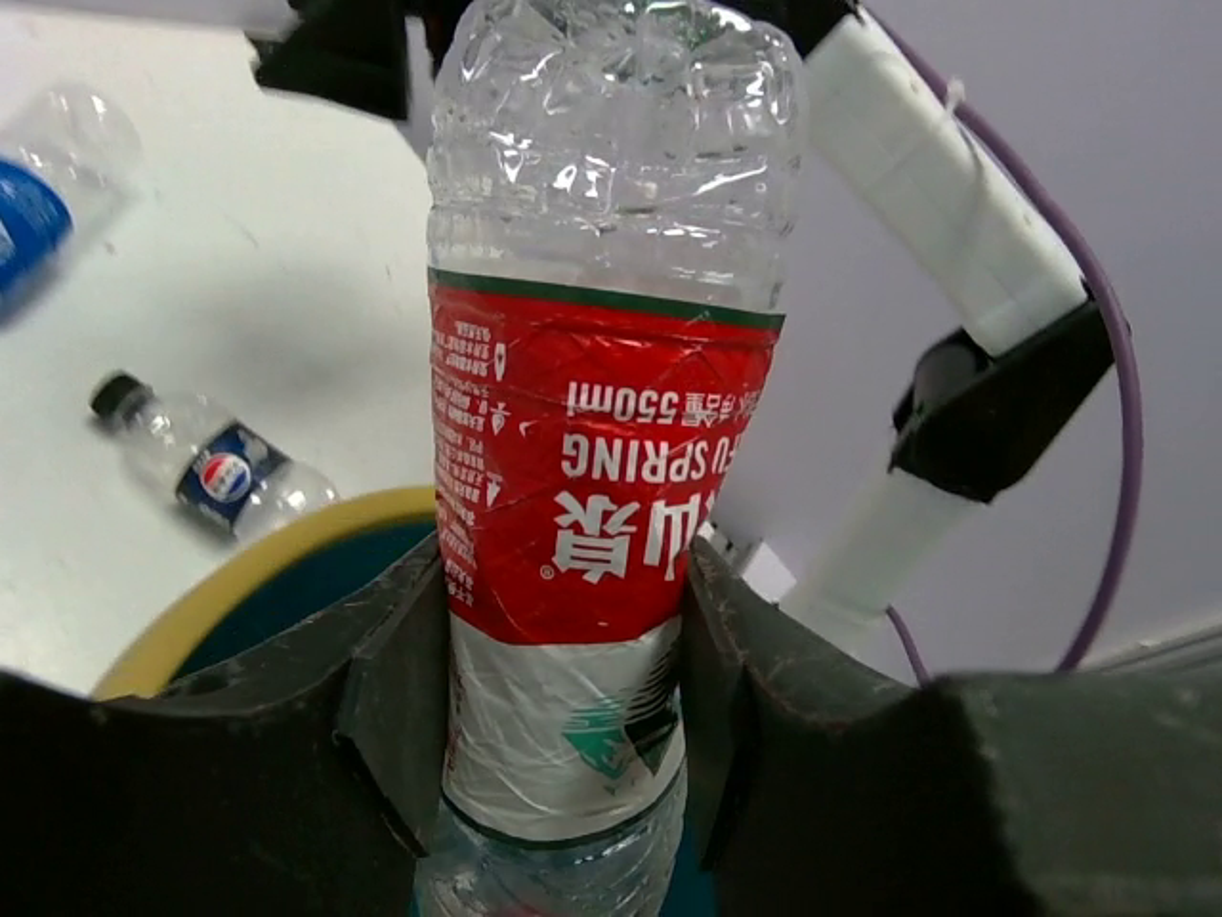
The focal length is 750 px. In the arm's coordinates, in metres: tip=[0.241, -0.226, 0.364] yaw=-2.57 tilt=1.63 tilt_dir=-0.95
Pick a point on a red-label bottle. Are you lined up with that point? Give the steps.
Red-label bottle: pixel (602, 478)
Where the gripper would land, going straight down: (99, 899)
Offset right in the image: about -0.022 m (as if seen from straight overhead; perspective puts the point's pixel right of the landing spot)
Offset up in the image: about -0.020 m (as if seen from straight overhead; perspective puts the point's pixel above the landing spot)
Image right, in the arm's axes = (cos(yaw), sin(yaw)) = (cos(-2.57), sin(-2.57)) = (-0.841, -0.541)
Image up, in the arm's axes = (-sin(yaw), cos(yaw)) = (0.541, -0.841)
Move = offset right * image right + offset up * image up = -0.022 * (-0.841, -0.541) + (-0.020) * (0.541, -0.841) = (0.008, 0.029) m
Goal = tip + move = (0.241, -0.226) + (0.008, 0.029) = (0.249, -0.197) m
Distance to move = sqrt(0.008^2 + 0.029^2) = 0.030 m
Lined up (within 0.02 m)? 0.030 >= 0.02, so no
